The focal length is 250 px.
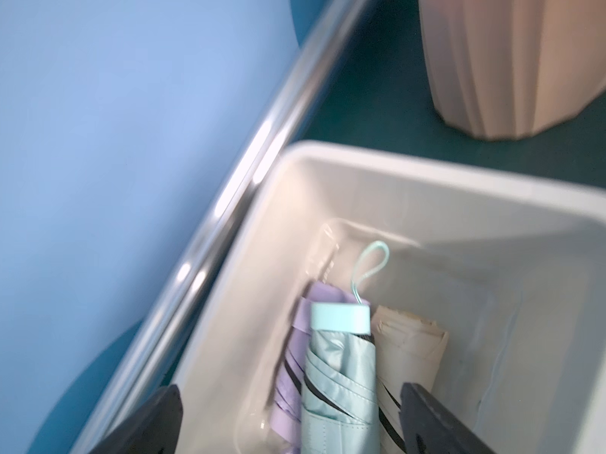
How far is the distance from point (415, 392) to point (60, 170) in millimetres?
247

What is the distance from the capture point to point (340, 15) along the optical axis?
317 mm

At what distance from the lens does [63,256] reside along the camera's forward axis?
19.6 cm

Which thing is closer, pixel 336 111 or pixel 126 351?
pixel 126 351

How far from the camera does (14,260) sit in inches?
6.80

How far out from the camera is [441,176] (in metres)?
0.150

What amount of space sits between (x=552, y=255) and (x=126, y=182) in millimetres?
301

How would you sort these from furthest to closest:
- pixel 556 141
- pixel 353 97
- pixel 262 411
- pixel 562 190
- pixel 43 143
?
pixel 353 97, pixel 556 141, pixel 262 411, pixel 43 143, pixel 562 190

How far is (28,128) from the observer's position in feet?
0.510

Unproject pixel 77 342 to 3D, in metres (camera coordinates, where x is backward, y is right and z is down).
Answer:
(-0.231, -0.222, 0.106)

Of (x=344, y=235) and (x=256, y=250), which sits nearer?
(x=256, y=250)

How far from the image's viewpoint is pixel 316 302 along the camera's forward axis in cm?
24.9

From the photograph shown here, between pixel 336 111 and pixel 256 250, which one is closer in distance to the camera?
pixel 256 250

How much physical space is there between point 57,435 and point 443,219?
16.83 inches

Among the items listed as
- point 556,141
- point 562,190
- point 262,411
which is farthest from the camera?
point 556,141

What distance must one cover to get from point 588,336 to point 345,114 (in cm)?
32.4

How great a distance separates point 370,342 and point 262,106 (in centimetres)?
25.8

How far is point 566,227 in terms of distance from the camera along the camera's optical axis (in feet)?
0.433

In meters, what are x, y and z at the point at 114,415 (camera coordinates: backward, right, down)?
(-0.265, -0.215, 0.201)

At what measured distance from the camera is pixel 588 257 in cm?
13.5

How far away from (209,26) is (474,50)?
20.6 centimetres

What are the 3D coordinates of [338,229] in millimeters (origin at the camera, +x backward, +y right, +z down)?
(-264, 35, 3)

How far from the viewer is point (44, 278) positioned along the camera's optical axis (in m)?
0.191
